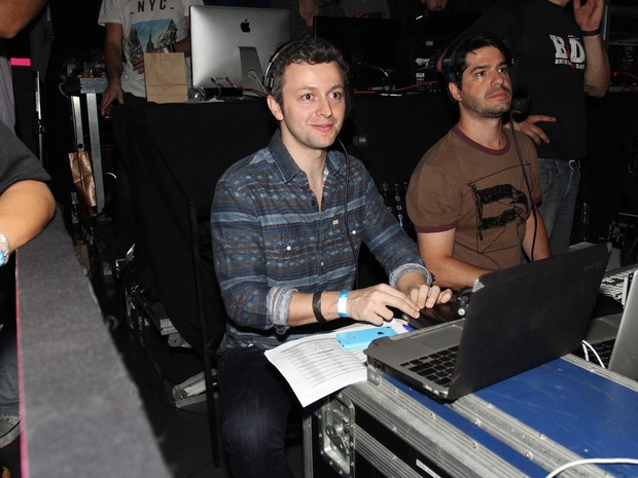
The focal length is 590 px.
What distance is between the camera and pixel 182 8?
3232 mm

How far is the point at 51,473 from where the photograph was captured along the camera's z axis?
0.24 meters

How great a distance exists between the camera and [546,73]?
2.47 m

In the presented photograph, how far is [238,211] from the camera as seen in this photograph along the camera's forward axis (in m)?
1.51

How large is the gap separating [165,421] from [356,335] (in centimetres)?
136

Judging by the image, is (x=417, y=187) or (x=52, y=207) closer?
(x=52, y=207)

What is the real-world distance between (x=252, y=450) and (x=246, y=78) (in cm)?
178

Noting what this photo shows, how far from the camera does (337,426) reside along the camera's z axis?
1.10 metres

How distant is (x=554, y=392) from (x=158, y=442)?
75 centimetres

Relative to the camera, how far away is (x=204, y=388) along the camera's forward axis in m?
2.43

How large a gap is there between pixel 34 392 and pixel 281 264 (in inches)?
50.6

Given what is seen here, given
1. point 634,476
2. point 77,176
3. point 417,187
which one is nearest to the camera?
point 634,476

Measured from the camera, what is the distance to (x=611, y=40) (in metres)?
3.64

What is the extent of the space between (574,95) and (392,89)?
2.85 feet

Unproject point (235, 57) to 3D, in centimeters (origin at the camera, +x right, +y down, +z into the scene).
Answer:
(-37, -81, 263)

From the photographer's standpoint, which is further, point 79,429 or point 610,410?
point 610,410

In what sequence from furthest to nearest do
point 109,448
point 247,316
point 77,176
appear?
point 77,176
point 247,316
point 109,448

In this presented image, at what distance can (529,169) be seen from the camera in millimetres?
2121

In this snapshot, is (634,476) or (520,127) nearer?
(634,476)

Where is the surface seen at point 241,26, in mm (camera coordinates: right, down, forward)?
(-343, -940, 2598)

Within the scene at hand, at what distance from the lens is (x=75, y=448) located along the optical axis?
0.83 ft

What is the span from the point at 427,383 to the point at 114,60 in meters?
2.94

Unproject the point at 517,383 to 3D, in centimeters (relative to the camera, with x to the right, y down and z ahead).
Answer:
(30, 22, 89)
